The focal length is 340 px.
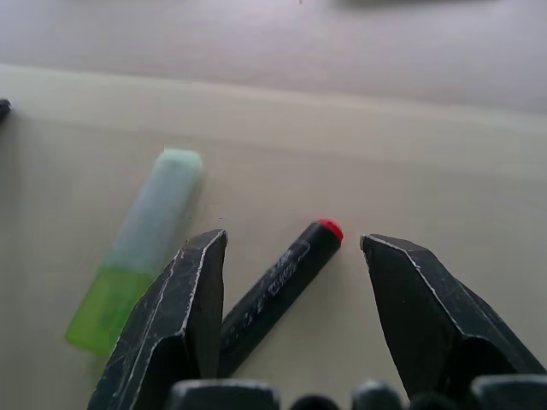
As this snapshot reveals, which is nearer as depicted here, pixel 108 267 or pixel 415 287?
pixel 415 287

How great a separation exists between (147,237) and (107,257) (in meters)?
0.018

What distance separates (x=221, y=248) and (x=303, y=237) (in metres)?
0.051

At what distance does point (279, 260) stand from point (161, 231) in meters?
0.055

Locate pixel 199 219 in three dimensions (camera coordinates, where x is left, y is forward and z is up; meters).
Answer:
(0.032, 0.155, -0.007)

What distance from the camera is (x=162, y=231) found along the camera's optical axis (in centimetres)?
15.2

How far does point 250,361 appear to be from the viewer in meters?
0.128

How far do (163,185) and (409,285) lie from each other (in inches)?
4.94

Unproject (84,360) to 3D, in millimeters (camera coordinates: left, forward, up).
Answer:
(69, 124, -58)

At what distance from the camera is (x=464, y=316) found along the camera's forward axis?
6.1 centimetres

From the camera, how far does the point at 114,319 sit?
129mm

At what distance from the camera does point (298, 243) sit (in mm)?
144

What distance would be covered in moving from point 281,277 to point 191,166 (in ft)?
0.244

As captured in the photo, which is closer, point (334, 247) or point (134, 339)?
point (134, 339)

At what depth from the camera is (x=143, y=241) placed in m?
0.149

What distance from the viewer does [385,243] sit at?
8.8 centimetres

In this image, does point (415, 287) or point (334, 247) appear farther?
point (334, 247)

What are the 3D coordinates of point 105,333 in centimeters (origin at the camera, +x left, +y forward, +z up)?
(6.2, 12.7, -4.9)

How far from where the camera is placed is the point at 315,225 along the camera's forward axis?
14.7 centimetres

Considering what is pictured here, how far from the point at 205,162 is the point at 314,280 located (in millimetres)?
80

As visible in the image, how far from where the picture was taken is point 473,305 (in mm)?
63
